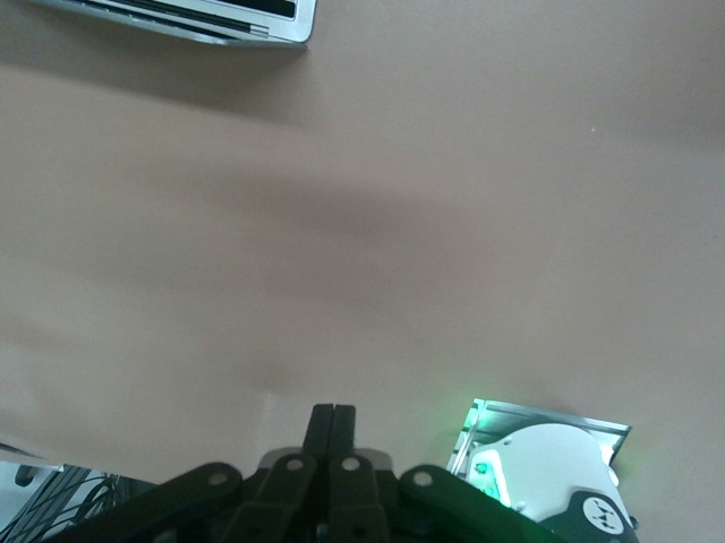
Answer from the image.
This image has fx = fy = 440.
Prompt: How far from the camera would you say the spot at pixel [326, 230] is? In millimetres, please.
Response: 430 mm

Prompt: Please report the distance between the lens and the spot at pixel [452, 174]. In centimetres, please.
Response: 40.1 cm

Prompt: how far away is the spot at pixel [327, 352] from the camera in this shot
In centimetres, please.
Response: 49.3 cm

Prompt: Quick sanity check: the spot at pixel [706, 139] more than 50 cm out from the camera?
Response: nope

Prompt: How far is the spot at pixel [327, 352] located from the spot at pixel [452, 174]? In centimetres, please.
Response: 23.5 cm

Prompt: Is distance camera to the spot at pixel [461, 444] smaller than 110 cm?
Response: yep

